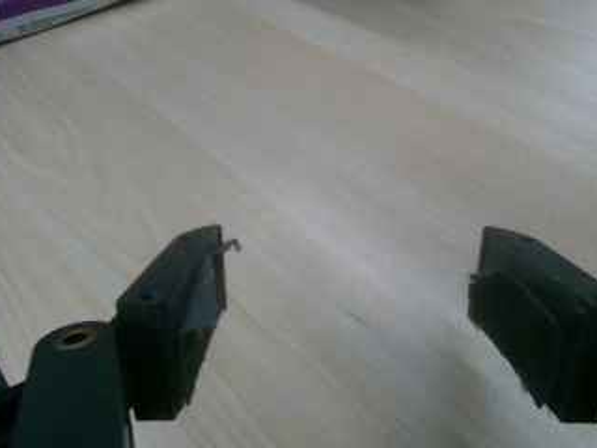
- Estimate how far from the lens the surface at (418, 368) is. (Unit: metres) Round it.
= 0.12
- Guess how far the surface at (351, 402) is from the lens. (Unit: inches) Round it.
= 5
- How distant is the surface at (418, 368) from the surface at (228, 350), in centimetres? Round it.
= 6
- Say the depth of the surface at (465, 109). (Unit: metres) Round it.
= 0.17
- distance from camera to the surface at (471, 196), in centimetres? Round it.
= 15
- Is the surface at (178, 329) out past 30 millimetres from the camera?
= yes
